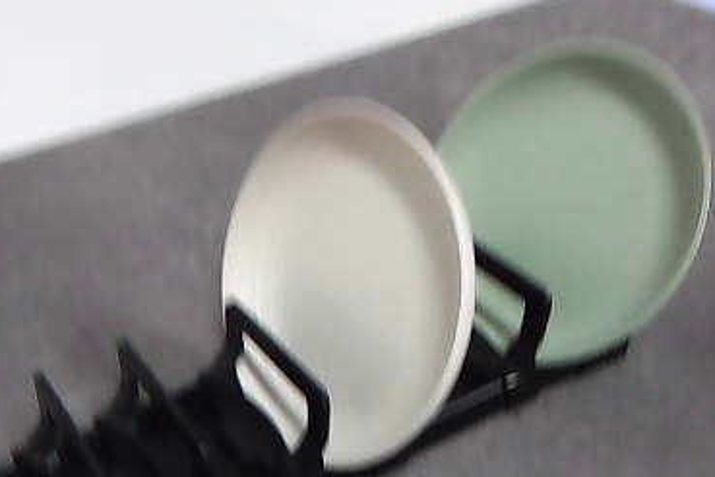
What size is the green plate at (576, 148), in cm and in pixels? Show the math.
Real span ≈ 14.4 cm
Opposite edges: (485, 243), (705, 133)
Apparent span = √((705 - 485)² + (243 - 133)²) = 246 px
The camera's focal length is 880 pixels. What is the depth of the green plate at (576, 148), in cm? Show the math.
Depth = focal length · real span / apparent span = 880 · 14.4 / 246 = 51.5 cm
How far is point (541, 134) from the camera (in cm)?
57.7
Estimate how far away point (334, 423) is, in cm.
48.9
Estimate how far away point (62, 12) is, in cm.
79.4
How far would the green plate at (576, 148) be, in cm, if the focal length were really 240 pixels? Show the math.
Depth = focal length · real span / apparent span = 240 · 14.4 / 246 = 14.0 cm
